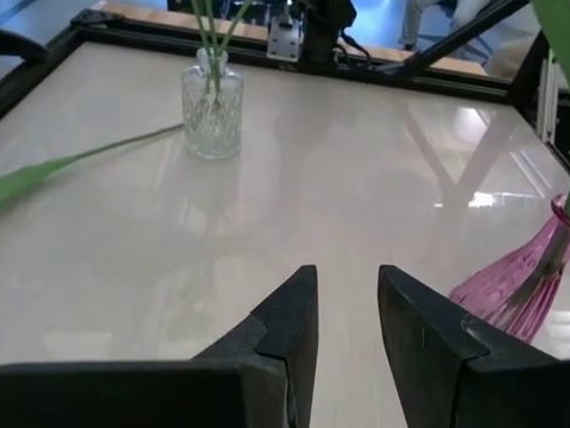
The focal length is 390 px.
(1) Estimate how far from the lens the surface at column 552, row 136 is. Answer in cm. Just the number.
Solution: 61.5
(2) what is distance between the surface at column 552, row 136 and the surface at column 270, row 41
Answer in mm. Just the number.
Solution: 509
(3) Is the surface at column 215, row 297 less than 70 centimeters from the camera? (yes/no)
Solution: Yes.
